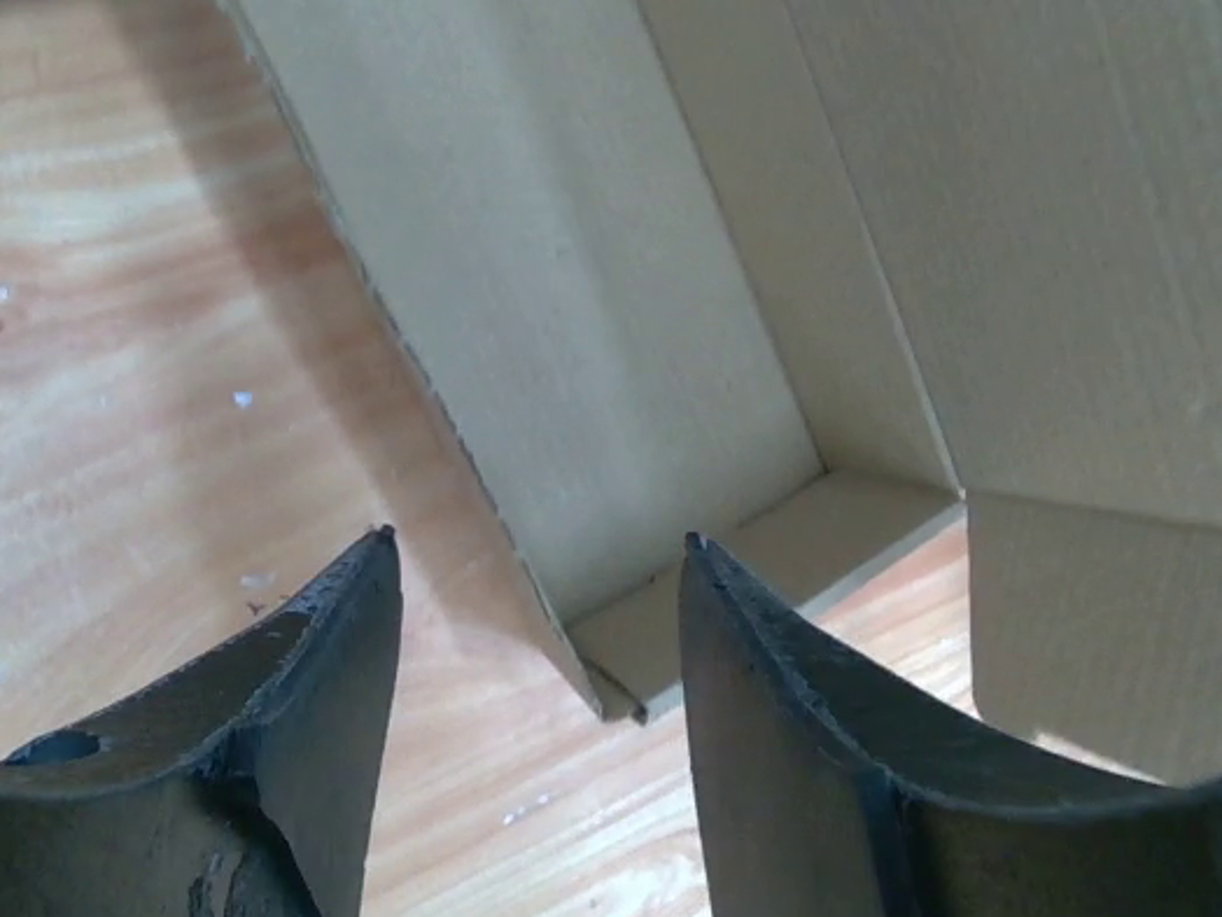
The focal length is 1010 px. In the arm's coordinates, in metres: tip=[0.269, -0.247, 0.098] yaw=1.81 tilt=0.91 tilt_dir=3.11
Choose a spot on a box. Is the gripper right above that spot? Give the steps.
Box: at (906, 197)
Where the gripper would land: (416, 504)
Gap right in the picture: about 0.080 m
Gap up in the picture: about 0.064 m
Picture right, in the arm's axes = (cos(yaw), sin(yaw)) = (cos(1.81), sin(1.81)) = (-0.237, 0.972)
Picture up, in the arm's axes = (-sin(yaw), cos(yaw)) = (-0.972, -0.237)
Move = gap right * picture right + gap up * picture up = 0.080 * (-0.237, 0.972) + 0.064 * (-0.972, -0.237) = (-0.081, 0.063) m
Target = tip + move = (0.269, -0.247) + (-0.081, 0.063) = (0.188, -0.184) m
Distance to move = sqrt((-0.081)^2 + 0.063^2) = 0.103 m
Lined up (within 0.02 m)? 0.103 >= 0.02, so no
